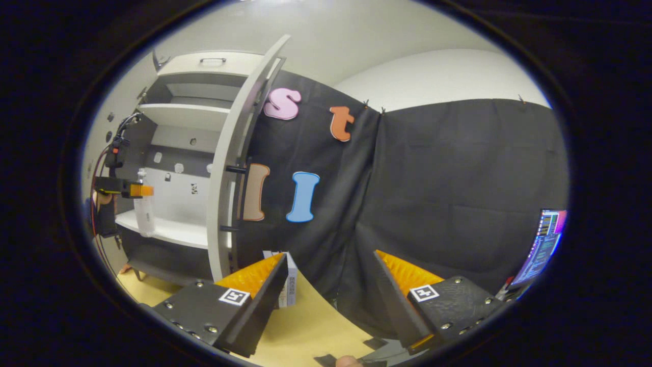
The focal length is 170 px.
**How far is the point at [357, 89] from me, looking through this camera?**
It's about 140.7cm away.

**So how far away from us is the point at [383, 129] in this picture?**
Around 101.8cm.

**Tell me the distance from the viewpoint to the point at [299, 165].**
Its depth is about 87.8cm.

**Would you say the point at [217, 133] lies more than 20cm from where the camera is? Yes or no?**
Yes.

